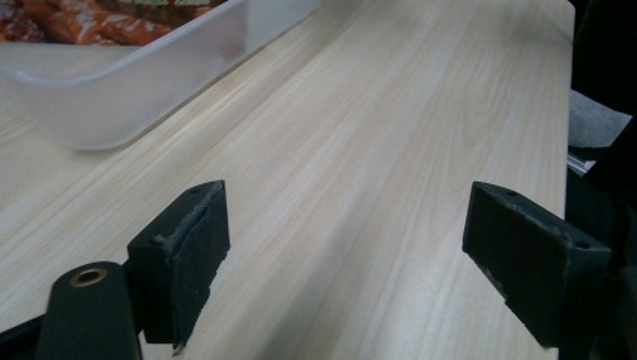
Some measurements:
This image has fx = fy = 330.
quick q: the point at [383, 254] under 0.1 metres from the cam? (yes/no) Answer: no
Report the depth difference of the point at [470, 270] with respect to the point at [404, 324]. Answer in a sentence. Answer: The depth offset of the point at [470, 270] relative to the point at [404, 324] is 0.022 metres.
The point at [394, 176] is how far from the camera? Answer in a sentence. Answer: The range from the camera to the point at [394, 176] is 0.188 metres.
